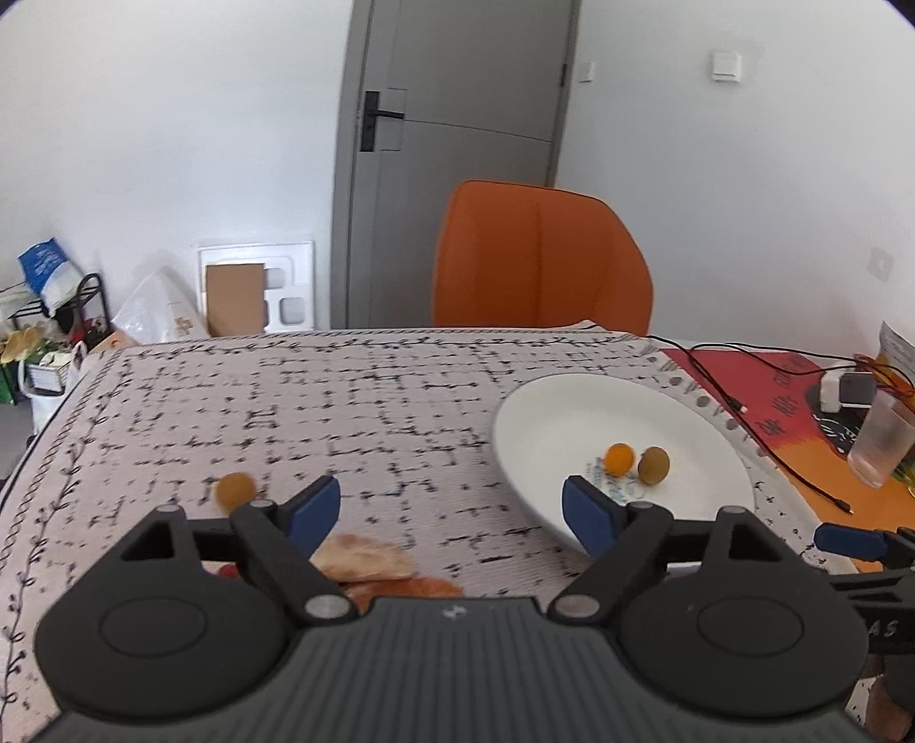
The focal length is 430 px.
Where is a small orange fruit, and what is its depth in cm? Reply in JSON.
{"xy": [620, 458], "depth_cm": 29.5}
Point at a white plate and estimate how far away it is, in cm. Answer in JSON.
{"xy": [549, 411], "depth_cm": 33.7}
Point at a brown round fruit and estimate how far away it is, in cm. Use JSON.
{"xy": [654, 465], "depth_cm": 28.5}
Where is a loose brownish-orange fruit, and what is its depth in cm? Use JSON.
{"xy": [234, 491], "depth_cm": 22.5}
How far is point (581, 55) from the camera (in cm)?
127.3
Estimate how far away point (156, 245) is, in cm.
129.8
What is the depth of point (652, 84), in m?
0.977
